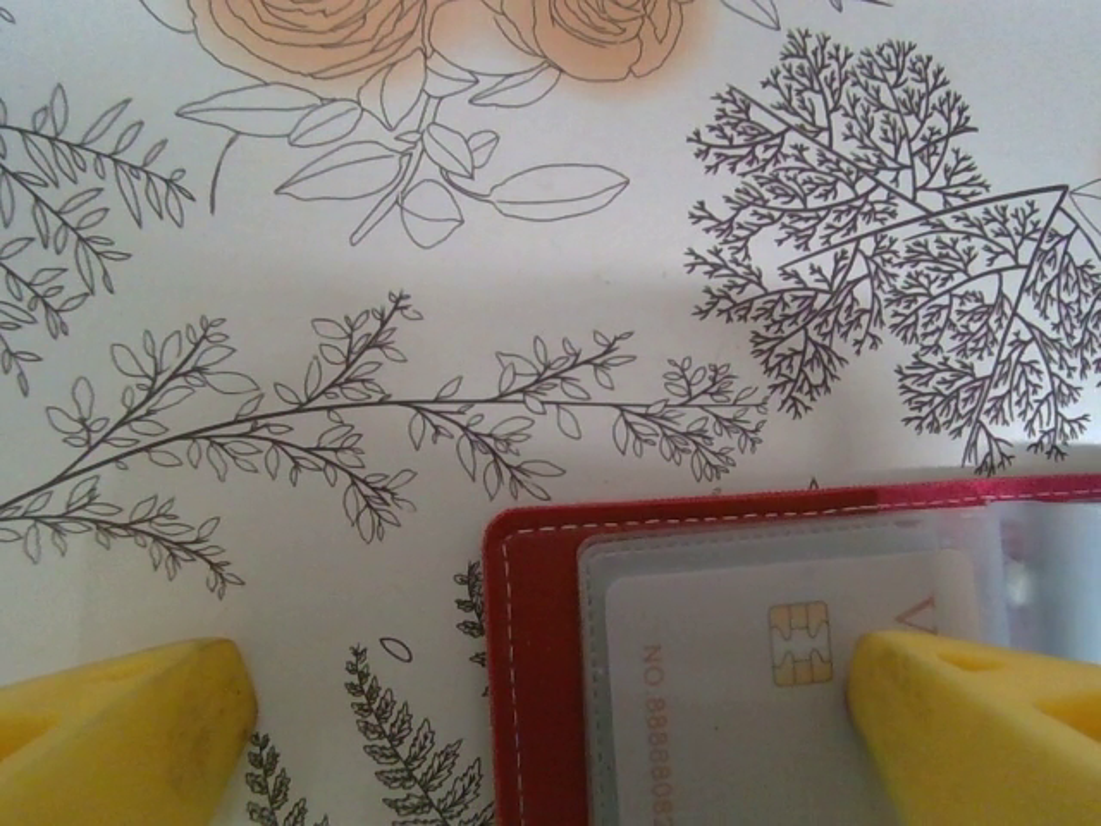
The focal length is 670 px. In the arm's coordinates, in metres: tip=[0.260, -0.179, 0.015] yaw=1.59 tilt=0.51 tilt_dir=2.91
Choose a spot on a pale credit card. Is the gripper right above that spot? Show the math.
Pale credit card: at (728, 658)
Going straight down, the gripper lands at: (569, 659)
Gap right in the image ≈ 0.022 m
Gap up in the image ≈ 0.000 m
Image right, in the arm's axes = (cos(yaw), sin(yaw)) = (cos(1.59), sin(1.59)) = (-0.019, 1.000)
Image up, in the arm's axes = (-sin(yaw), cos(yaw)) = (-1.000, -0.019)
Move = gap right × image right + gap up × image up = 0.022 × (-0.019, 1.000) + 0.000 × (-1.000, -0.019) = (0.000, 0.022) m
Goal = tip + move = (0.260, -0.179) + (0.000, 0.022) = (0.260, -0.157) m
Length of the move = √(0.000² + 0.022²) = 0.022 m
Lined up (within 0.02 m)? 0.022 ≥ 0.02, so no
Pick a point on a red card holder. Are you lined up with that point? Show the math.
Red card holder: at (534, 542)
Going straight down, the gripper lands at: (569, 659)
Gap right in the image ≈ -0.005 m
Gap up in the image ≈ 0.016 m
Image right, in the arm's axes = (cos(yaw), sin(yaw)) = (cos(1.59), sin(1.59)) = (-0.019, 1.000)
Image up, in the arm's axes = (-sin(yaw), cos(yaw)) = (-1.000, -0.019)
Move = gap right × image right + gap up × image up = -0.005 × (-0.019, 1.000) + 0.016 × (-1.000, -0.019) = (-0.016, -0.005) m
Goal = tip + move = (0.260, -0.179) + (-0.016, -0.005) = (0.244, -0.184) m
Length of the move = √((-0.016)² + (-0.005)²) = 0.017 m
Lined up (within 0.02 m)? 0.017 < 0.02, so yes
